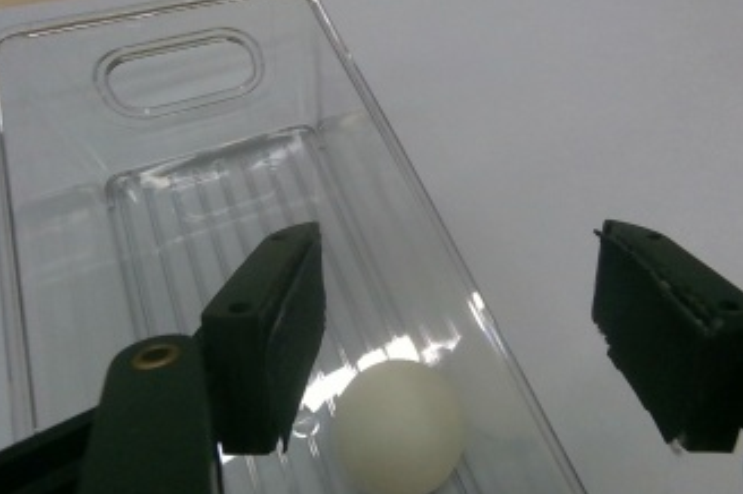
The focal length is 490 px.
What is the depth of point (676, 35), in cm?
29.3
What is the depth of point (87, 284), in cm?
18.4
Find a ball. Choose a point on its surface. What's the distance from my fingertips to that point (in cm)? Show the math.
Where the fingertips would meet: pixel (454, 259), depth ≈ 11.4 cm
Ball: pixel (399, 420), depth ≈ 16.0 cm
Ahead = object depth - fingertip depth = 16.0 - 11.4 = 4.6 cm
Right of the fingertips ≈ -1.4 cm
Down from the fingertips ≈ 5.6 cm
Distance = √(ahead² + right² + down²) = √(4.6² + (-1.4)² + 5.6²) = 7.4 cm
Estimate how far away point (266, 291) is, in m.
0.074
